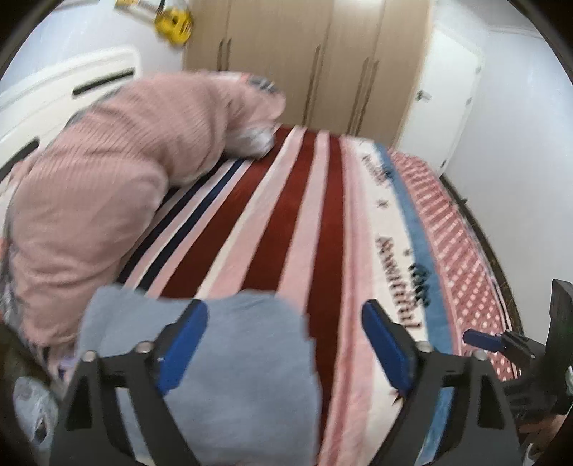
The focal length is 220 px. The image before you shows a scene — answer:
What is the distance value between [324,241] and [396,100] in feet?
5.919

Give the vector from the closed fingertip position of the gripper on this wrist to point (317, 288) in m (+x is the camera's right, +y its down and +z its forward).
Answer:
(0.067, 0.061, 0.315)

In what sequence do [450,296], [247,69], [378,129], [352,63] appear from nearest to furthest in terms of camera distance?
[450,296] → [352,63] → [247,69] → [378,129]

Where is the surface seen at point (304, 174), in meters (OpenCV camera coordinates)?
(0.071, -0.248, 0.781)

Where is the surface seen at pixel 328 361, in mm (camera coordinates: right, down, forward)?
(75, 208, 336)

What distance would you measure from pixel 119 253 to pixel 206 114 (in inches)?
16.17

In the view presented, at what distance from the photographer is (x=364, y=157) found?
982mm

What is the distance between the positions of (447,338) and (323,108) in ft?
6.321

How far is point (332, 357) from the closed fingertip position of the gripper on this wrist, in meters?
0.284

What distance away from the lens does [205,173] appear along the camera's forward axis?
0.681 m

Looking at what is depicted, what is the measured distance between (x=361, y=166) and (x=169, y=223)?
80.2cm

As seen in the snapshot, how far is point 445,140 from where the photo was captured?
204.7 cm

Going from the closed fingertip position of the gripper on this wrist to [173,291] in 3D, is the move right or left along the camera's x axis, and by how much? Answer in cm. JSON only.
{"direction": "left", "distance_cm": 22.5}

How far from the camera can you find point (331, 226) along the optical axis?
1.941 ft

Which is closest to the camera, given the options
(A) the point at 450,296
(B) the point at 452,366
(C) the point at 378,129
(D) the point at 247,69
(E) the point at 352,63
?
(B) the point at 452,366

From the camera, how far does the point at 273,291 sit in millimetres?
427

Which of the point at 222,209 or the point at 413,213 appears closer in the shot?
the point at 222,209

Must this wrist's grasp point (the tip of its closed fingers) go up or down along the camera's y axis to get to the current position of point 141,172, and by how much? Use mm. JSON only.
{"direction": "up", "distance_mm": 173}

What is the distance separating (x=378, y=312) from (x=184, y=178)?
2.075ft

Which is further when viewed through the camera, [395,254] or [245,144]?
[245,144]

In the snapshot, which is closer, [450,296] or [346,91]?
[450,296]

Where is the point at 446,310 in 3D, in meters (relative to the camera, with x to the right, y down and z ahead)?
(0.405, 0.173, 0.423)

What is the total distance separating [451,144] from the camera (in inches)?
80.58

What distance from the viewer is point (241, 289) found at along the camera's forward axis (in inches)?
16.72

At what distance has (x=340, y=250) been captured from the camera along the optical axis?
0.531 meters

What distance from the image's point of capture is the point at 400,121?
1611 millimetres

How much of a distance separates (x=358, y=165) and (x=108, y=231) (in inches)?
36.81
